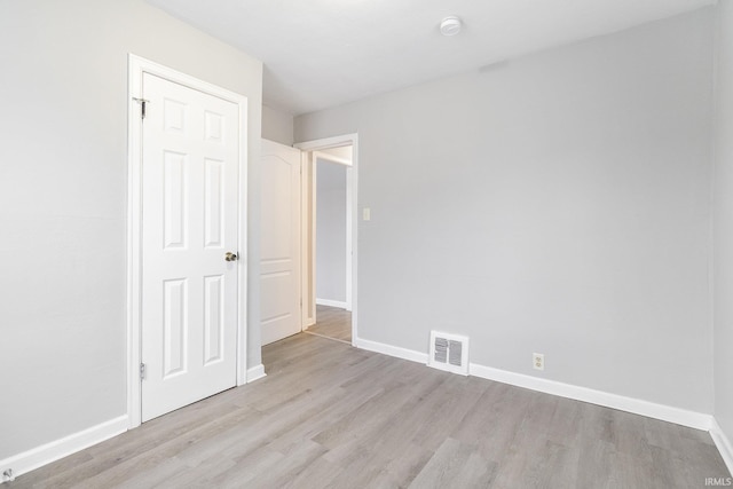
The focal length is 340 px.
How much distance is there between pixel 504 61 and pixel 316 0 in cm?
155

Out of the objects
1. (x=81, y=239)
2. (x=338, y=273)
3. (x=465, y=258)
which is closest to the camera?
(x=81, y=239)

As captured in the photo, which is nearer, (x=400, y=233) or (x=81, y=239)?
(x=81, y=239)

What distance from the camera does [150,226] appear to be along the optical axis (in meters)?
2.08

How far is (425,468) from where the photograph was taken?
5.56 feet

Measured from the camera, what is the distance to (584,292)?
2402mm

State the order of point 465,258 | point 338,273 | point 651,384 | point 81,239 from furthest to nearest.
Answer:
point 338,273 → point 465,258 → point 651,384 → point 81,239

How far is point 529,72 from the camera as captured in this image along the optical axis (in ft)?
8.51

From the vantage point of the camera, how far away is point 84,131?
1.81m

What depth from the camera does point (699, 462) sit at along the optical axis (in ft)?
5.72

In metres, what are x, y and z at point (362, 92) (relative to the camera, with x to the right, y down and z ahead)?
(-0.04, -1.49, 3.30)

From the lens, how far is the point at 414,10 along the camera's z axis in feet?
6.89

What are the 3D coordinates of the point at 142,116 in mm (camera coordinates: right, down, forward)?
(-1346, -771, 2033)

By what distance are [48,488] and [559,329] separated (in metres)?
3.06

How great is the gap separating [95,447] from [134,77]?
209 cm

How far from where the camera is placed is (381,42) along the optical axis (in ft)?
8.03

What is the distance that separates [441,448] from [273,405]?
45.0 inches

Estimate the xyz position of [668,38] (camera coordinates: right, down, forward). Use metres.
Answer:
(1.91, -1.30, 2.14)

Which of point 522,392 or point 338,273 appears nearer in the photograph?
point 522,392

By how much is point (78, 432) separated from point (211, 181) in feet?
5.33

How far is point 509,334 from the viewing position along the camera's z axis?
8.87 ft

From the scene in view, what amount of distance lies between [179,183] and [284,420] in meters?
1.67

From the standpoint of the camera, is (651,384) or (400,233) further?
(400,233)
